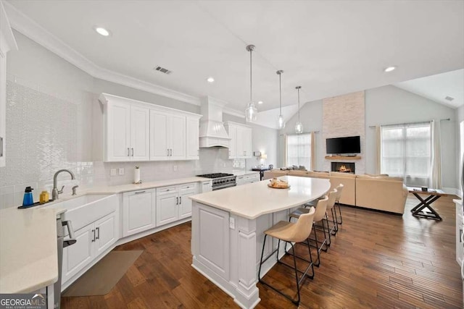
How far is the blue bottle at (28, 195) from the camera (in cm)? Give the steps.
Endpoints: (28, 186), (28, 206)
Real size ≈ 20.5 cm
Size in pixels = 206 - 186 = 20 px
Focal length ≈ 170 px
Depth = focal length * real size / size in pixels = 170 * 20.5 / 20 = 174.2 cm
